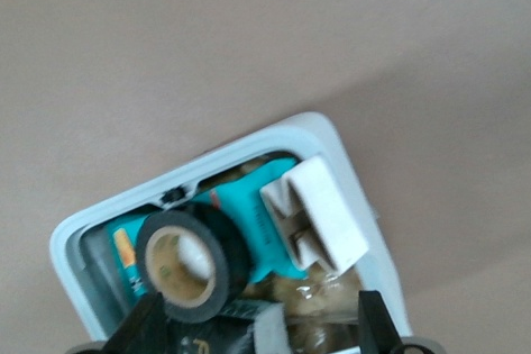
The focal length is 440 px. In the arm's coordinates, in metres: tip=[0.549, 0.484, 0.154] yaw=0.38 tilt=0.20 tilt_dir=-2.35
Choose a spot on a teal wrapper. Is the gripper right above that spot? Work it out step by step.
Teal wrapper: pixel (259, 227)
Spot straight below the gripper: (284, 254)
Gap right in the image: about -0.012 m
Gap up in the image: about 0.013 m
Image right, in the arm's axes = (cos(yaw), sin(yaw)) = (cos(0.38), sin(0.38)) = (0.929, 0.371)
Image up, in the arm's axes = (-sin(yaw), cos(yaw)) = (-0.371, 0.929)
Move = gap right * image right + gap up * image up = -0.012 * (0.929, 0.371) + 0.013 * (-0.371, 0.929) = (-0.016, 0.008) m
New position = tip + move = (0.549, 0.484) + (-0.016, 0.008) = (0.533, 0.492) m
Distance to move = sqrt((-0.016)^2 + 0.008^2) = 0.018 m
Lined up (within 0.02 m)? 0.018 < 0.02, so yes
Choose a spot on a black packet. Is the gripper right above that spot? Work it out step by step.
Black packet: pixel (256, 328)
Spot straight below the gripper: (284, 254)
Gap right in the image: about -0.014 m
Gap up in the image: about -0.040 m
Image right, in the arm's axes = (cos(yaw), sin(yaw)) = (cos(0.38), sin(0.38)) = (0.929, 0.371)
Image up, in the arm's axes = (-sin(yaw), cos(yaw)) = (-0.371, 0.929)
Move = gap right * image right + gap up * image up = -0.014 * (0.929, 0.371) + (-0.040) * (-0.371, 0.929) = (0.002, -0.042) m
New position = tip + move = (0.549, 0.484) + (0.002, -0.042) = (0.551, 0.442) m
Distance to move = sqrt(0.002^2 + (-0.042)^2) = 0.042 m
Lined up (within 0.02 m)? 0.042 >= 0.02, so no
